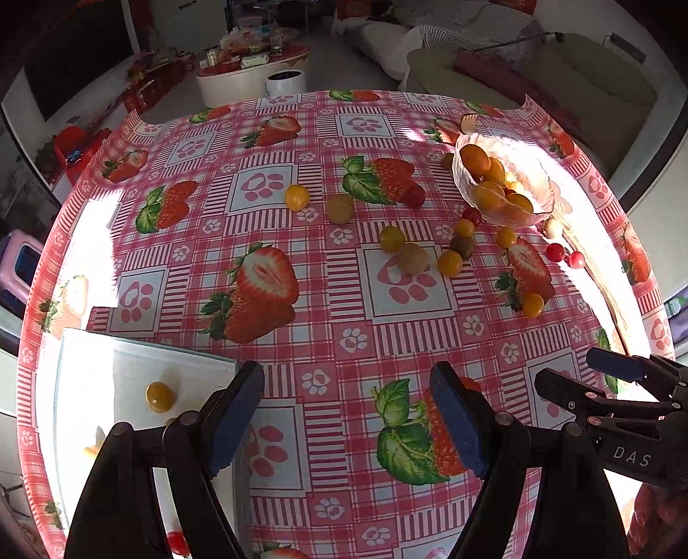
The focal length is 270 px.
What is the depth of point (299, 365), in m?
0.179
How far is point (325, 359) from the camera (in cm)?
18.1
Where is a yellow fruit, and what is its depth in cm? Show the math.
Pixel: (392, 237)
Edges: (382, 249), (400, 229)
Size in the image = √((400 - 382)² + (249 - 229)²) = 27 px
Physical size ≈ 2.2 cm
Distance from the camera = focal length × physical size / size in the image = 270 × 2.2 / 27 = 22.0 cm
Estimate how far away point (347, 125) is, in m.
0.308
